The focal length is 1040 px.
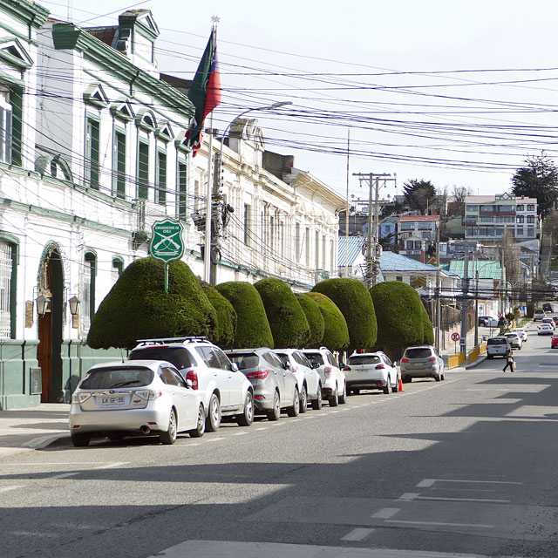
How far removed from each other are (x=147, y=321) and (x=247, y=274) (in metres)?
23.8

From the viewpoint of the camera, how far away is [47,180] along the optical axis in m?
27.3

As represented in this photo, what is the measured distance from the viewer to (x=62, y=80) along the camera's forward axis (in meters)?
28.4

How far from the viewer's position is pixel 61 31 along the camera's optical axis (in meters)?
28.2

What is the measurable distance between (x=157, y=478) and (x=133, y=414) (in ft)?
15.4

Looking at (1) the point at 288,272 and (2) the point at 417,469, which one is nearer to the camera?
(2) the point at 417,469

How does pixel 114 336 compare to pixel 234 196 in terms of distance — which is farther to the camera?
pixel 234 196

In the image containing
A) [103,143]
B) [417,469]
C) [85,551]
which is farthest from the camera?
[103,143]

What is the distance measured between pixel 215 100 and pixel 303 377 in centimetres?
1087

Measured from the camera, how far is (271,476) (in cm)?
1252

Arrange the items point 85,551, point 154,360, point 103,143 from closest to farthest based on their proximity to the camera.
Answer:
point 85,551, point 154,360, point 103,143

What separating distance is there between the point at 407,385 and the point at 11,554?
41433mm

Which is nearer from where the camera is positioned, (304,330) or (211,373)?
(211,373)

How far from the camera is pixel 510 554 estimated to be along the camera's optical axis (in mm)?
7887

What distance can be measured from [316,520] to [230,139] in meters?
38.7

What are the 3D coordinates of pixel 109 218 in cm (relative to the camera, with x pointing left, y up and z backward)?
(512, 183, -3152)

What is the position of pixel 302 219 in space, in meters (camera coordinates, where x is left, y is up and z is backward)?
(-1.26, 3.25, -56.81)

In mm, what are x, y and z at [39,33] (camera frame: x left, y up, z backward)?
(6505, 6671, -28375)

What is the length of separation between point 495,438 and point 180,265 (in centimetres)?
1010

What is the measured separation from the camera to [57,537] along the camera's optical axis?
844cm

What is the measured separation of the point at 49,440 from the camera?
17.7 m

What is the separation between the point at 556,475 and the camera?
12.9 m

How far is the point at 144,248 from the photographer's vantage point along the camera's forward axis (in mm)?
34188
